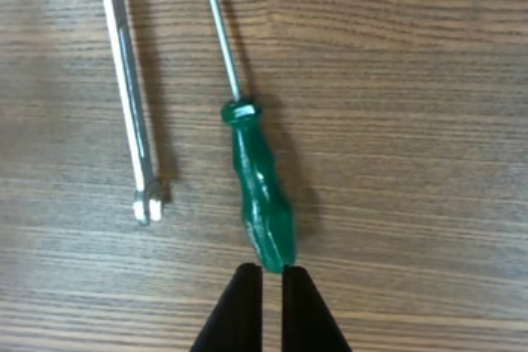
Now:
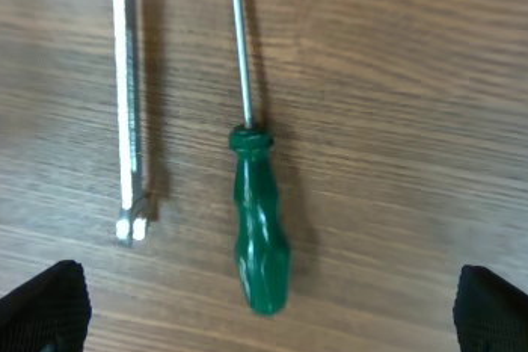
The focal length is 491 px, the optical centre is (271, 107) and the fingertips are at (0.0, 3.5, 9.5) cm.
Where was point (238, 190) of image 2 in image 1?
[236, 159]
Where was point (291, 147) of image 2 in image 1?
[280, 115]
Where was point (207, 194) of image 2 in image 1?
[212, 170]
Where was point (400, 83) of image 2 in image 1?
[367, 41]
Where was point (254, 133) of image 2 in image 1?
[242, 105]
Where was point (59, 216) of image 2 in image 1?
[84, 211]
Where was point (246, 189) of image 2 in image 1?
[243, 156]
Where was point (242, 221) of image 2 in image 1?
[243, 187]
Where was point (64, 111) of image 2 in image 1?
[76, 113]
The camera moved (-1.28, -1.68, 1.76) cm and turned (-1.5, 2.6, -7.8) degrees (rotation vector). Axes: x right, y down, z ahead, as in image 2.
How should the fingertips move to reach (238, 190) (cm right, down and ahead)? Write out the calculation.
In image 1: (236, 159)
Lens distortion: small
Corrected for the turn = (236, 159) rotated by (1.5, -2.6, 7.8) degrees = (208, 140)
Shift in y = 140 − 190 = -50 px
Pixels from centre = 140 − 107 = 33 px
Depth = (focal length × move down − pixels from centre × move ahead) / shift = (491 × (-1.68) − 33 × 1.76) / (-50) = (-824.88 − 58.08) / (-50) = -882.96 / (-50) = 17.7 cm
Right of the camera = (x − centre x) × depth / focal length = (238 − 271) × 17.7 / 491 = -1.2 cm
Down from the camera = (y − centre y) × depth / focal length = (190 − 107) × 17.7 / 491 = 3.0 cm
From the fingertips = (right, down, depth) − fingertips = (-1.2, 3.0, 17.7) − (0.0, 3.5, 9.5) = (-1.2, -0.5, 8.2) cm
Is that point where the fingertips would close? no
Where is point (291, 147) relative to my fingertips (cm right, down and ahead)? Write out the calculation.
In image 1: (280, 115)
Lens distortion: small
Corrected for the turn = (280, 115) rotated by (1.5, -2.6, 7.8) degrees = (257, 102)
Shift in y = 102 − 147 = -45 px
Pixels from centre = 102 − 107 = -5 px
Depth = (focal length × move down − pixels from centre × move ahead) / shift = (491 × (-1.68) − (-5) × 1.76) / (-45) = (-824.88 − (-8.8)) / (-45) = -816.08 / (-45) = 18.1 cm
Right of the camera = (x − centre x) × depth / focal length = (291 − 271) × 18.1 / 491 = 0.7 cm
Down from the camera = (y − centre y) × depth / focal length = (147 − 107) × 18.1 / 491 = 1.5 cm
From the fingertips = (right, down, depth) − fingertips = (0.7, 1.5, 18.1) − (0.0, 3.5, 9.5) = (0.7, -2.0, 8.6) cm
Is that point where the fingertips would close? no
